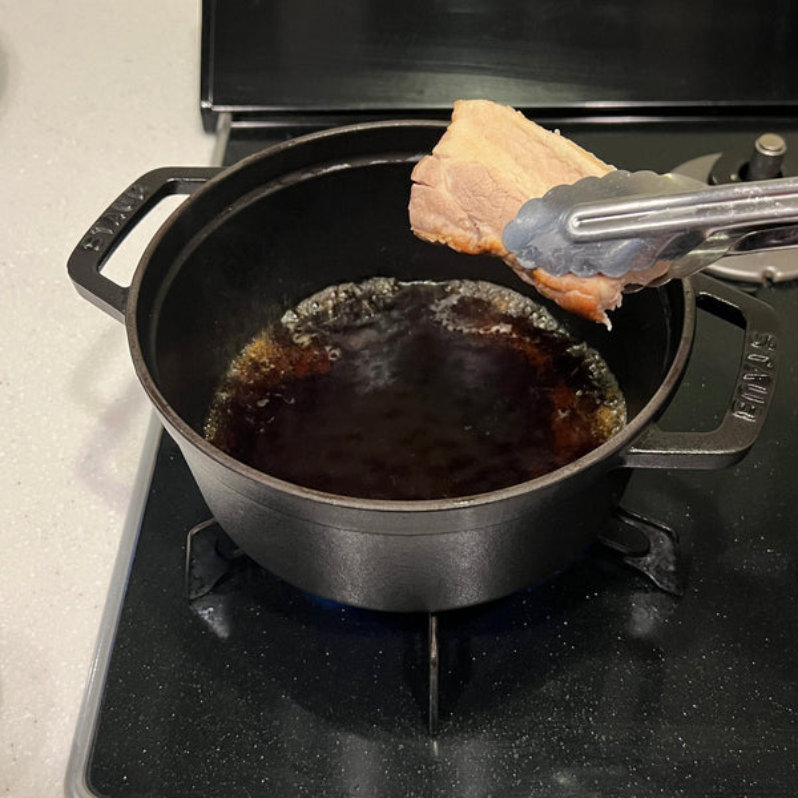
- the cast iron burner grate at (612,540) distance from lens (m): 0.637
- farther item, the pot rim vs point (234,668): point (234,668)
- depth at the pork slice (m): 0.594
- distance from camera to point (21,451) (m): 0.685
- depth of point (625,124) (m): 0.814
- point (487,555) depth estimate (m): 0.559
